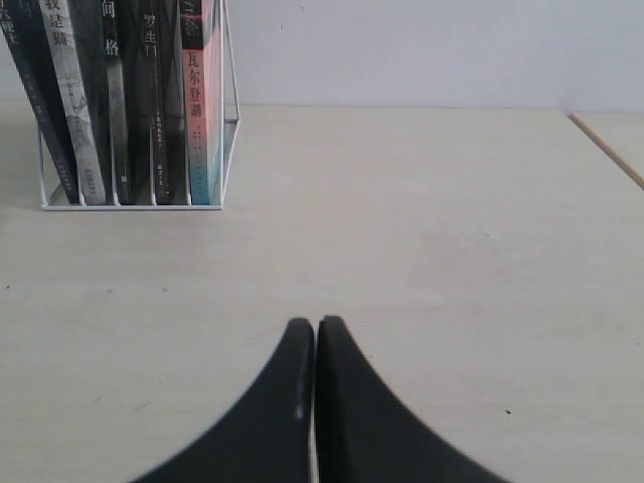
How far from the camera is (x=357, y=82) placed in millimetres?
651

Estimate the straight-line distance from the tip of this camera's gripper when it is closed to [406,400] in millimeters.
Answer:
203

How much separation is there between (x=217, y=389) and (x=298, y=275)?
0.12 metres

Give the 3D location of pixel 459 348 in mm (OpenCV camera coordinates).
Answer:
(94, 86, 336)

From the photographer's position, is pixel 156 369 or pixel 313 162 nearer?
pixel 156 369

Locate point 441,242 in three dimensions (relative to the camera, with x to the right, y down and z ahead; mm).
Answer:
(105, 18, 432)

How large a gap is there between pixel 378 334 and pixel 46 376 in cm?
21.2

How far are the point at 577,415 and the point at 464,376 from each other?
66 mm

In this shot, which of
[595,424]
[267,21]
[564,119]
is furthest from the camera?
[564,119]

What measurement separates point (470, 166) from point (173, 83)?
1.052 ft

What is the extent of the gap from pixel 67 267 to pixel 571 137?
0.57 m

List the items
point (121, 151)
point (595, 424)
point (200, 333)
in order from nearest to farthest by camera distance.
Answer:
point (595, 424), point (200, 333), point (121, 151)

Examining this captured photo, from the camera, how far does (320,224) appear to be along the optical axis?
0.45 metres

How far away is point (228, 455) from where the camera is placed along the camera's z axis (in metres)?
0.06

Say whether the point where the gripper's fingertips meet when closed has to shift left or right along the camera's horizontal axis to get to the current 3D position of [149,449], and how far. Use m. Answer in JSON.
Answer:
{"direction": "left", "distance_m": 0.092}

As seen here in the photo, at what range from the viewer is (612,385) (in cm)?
31.6

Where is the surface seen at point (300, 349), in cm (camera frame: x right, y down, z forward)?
(-0.4, 2.5, 9.8)

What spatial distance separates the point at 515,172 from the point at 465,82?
17.5cm

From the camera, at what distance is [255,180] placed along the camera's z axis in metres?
0.51

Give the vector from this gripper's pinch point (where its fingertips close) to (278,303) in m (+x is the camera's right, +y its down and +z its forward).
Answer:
(-0.030, 0.029, 0.244)

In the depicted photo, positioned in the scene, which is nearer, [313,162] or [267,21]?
[313,162]

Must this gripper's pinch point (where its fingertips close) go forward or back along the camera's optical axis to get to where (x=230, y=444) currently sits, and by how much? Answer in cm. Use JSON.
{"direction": "back", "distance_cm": 5.3}

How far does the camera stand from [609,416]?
299mm

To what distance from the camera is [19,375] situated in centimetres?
30.6

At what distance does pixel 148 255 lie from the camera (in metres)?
0.41

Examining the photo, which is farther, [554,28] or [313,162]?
[554,28]

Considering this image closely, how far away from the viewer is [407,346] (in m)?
0.34
